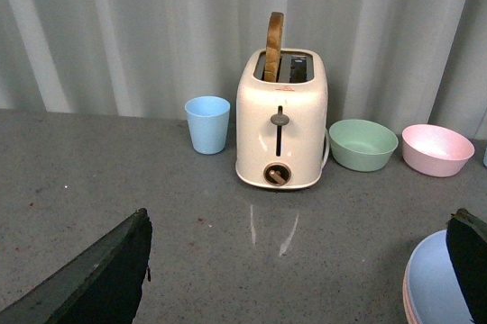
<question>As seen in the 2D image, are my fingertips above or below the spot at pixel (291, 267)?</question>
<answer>In the 2D image, the fingertips are above the spot at pixel (291, 267).</answer>
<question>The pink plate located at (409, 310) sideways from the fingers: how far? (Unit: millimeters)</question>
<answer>Just about 123 millimeters right.</answer>
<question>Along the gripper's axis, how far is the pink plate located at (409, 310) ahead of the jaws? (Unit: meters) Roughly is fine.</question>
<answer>Around 0.13 meters to go.</answer>
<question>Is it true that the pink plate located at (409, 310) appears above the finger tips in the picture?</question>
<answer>No.</answer>
